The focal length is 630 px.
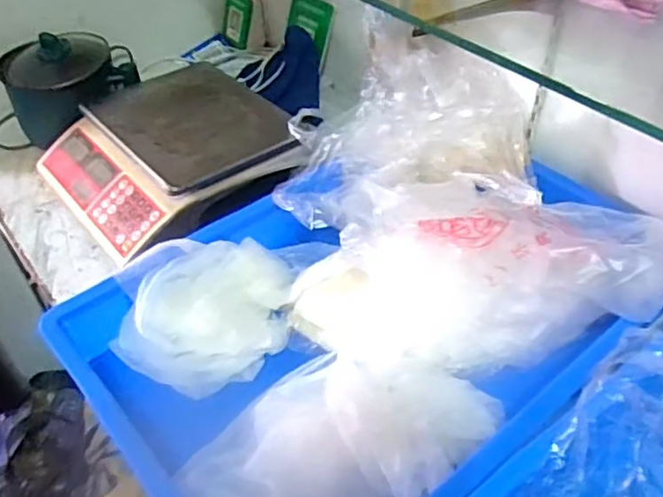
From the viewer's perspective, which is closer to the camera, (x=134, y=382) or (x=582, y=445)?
(x=582, y=445)

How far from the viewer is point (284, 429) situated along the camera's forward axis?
1.815ft

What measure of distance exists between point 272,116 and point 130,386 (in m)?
0.43

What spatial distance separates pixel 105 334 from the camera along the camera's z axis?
26.66 inches

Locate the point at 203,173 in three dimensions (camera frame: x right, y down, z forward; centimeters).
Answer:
(-16.1, -9.5, 79.5)

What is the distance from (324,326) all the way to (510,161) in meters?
0.30

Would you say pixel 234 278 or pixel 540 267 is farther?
pixel 234 278

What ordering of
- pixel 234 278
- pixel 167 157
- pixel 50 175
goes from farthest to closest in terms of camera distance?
pixel 50 175 → pixel 167 157 → pixel 234 278

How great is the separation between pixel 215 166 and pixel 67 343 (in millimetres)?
286

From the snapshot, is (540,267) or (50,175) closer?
(540,267)

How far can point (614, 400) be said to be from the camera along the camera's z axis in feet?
1.78

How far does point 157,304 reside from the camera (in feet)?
2.20

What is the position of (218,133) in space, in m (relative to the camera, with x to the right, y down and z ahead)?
(-0.148, -0.151, 0.827)

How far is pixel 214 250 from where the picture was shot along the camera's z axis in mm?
737

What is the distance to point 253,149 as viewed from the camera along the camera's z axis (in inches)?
33.34

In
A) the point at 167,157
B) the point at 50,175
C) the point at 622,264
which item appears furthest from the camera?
the point at 50,175

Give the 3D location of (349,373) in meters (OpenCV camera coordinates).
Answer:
(0.018, 0.121, 0.614)

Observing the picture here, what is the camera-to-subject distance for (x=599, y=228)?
65.3cm

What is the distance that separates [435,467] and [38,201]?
0.71 m

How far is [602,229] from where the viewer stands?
0.65 meters

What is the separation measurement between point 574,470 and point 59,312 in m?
0.50

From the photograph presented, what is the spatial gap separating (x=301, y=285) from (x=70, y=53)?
1.915 ft

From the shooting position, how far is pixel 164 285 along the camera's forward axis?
2.283ft
